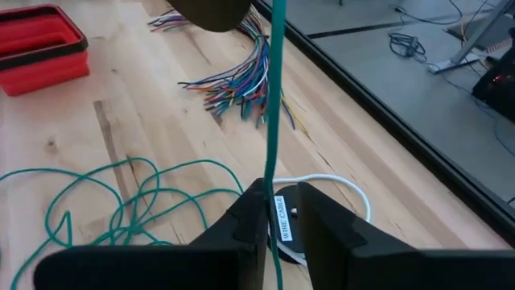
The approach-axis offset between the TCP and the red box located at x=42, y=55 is 8.8 in.
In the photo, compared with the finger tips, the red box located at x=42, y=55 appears higher.
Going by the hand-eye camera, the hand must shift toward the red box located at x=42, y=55 up.
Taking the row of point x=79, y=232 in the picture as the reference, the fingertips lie above it.
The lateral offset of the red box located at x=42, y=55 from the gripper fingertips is 10.5 in left.
